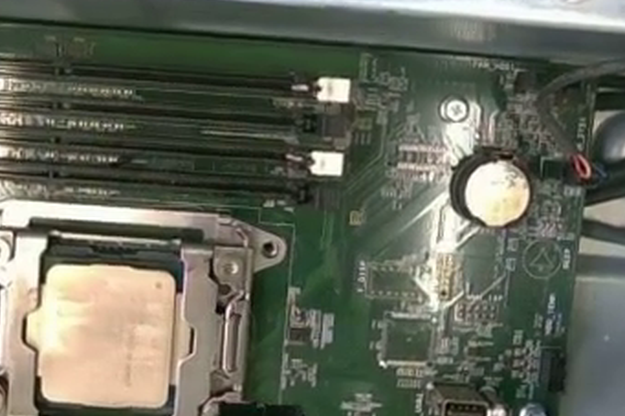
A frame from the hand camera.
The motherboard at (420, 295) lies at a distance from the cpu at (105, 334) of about ten centimetres.
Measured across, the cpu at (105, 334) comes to four centimetres.
